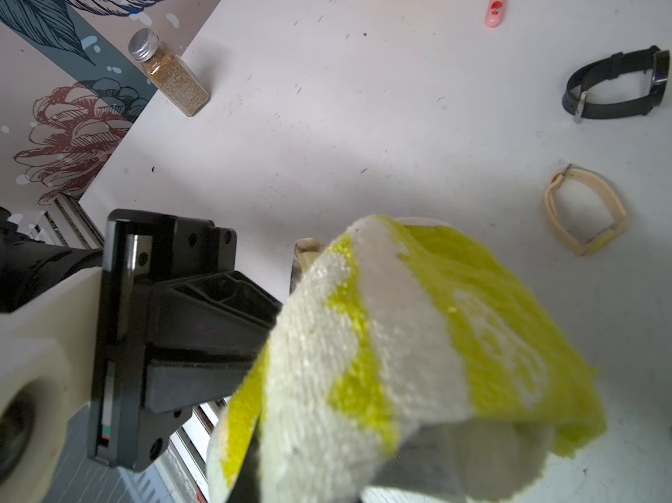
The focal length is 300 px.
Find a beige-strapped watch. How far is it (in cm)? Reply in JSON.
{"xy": [582, 248], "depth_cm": 23.6}
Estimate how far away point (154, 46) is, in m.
0.403
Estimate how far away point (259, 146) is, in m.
0.419
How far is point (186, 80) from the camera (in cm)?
44.8
